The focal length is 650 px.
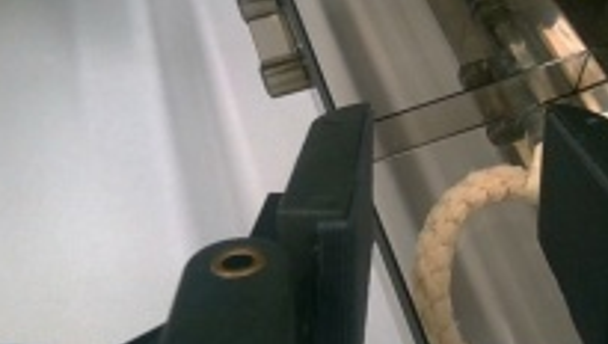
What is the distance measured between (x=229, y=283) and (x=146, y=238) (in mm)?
172

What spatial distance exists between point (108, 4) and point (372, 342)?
0.610 feet

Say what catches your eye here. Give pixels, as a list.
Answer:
- rope ring (476, 306)

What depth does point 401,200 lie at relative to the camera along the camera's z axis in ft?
0.757

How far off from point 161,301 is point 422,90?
12.2cm

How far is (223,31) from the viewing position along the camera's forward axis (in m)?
0.278

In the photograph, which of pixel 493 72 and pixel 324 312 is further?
pixel 493 72

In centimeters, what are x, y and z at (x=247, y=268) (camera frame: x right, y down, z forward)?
(-0.6, 1.0, 7.2)

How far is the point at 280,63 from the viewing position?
0.520ft

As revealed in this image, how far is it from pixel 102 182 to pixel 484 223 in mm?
138

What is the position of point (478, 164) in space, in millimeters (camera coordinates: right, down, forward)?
(65, -3, 234)

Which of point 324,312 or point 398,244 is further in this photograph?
point 398,244

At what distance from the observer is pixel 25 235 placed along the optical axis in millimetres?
240

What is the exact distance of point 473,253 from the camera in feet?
0.715

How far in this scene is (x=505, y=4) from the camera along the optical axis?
0.198 metres

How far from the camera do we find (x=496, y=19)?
0.207 meters

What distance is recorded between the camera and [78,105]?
266 mm
